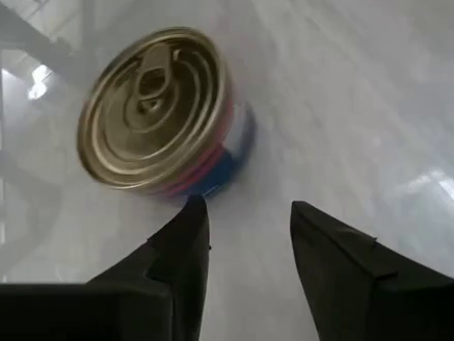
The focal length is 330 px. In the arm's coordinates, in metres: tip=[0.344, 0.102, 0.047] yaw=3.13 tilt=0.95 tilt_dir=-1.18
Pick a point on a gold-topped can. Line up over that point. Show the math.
Gold-topped can: at (167, 124)
Spot straight below the gripper: (293, 239)
Error right in the picture: about -0.038 m
Error up in the picture: about 0.045 m
Picture right, in the arm's axes = (cos(yaw), sin(yaw)) = (cos(3.13), sin(3.13)) = (-1.000, 0.012)
Picture up, in the arm's axes = (-sin(yaw), cos(yaw)) = (-0.012, -1.000)
Move = error right * picture right + error up * picture up = -0.038 * (-1.000, 0.012) + 0.045 * (-0.012, -1.000) = (0.037, -0.045) m
Target = tip + move = (0.344, 0.102) + (0.037, -0.045) = (0.381, 0.057) m
Distance to move = sqrt(0.037^2 + (-0.045)^2) = 0.058 m
Lined up before the move (within 0.02 m)? 0.058 >= 0.02, so no
